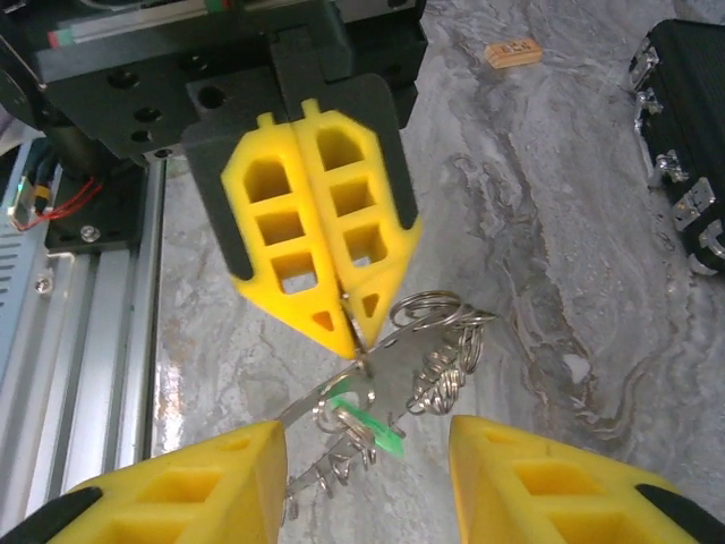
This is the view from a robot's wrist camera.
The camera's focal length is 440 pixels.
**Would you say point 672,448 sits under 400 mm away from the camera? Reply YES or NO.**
YES

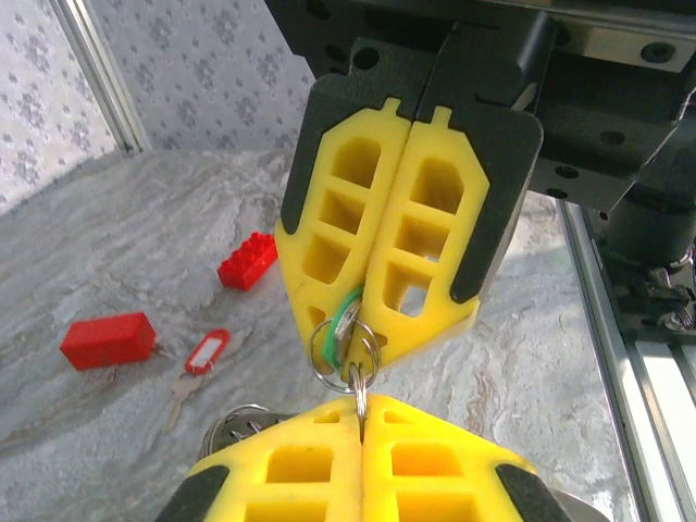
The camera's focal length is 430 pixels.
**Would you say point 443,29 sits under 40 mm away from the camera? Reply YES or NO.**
NO

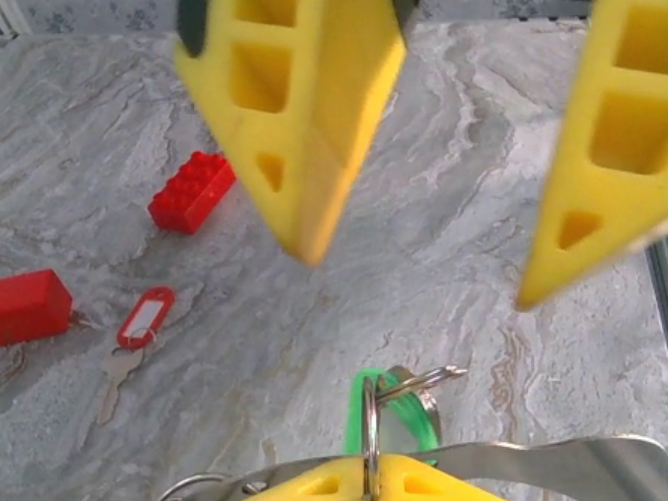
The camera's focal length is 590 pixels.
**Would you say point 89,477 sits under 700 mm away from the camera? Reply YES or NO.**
YES

